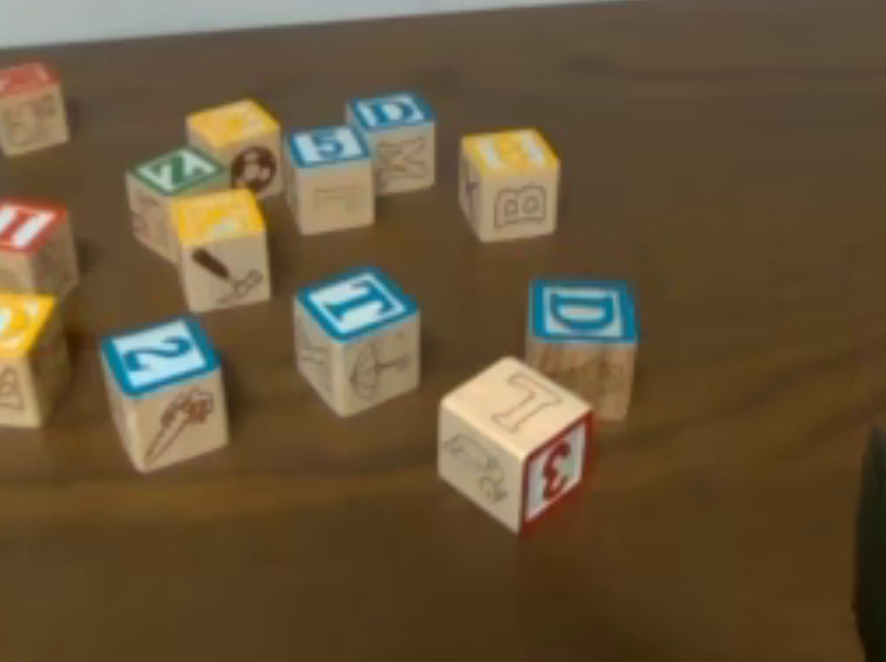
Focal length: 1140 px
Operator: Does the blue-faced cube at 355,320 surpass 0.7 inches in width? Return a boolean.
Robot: true
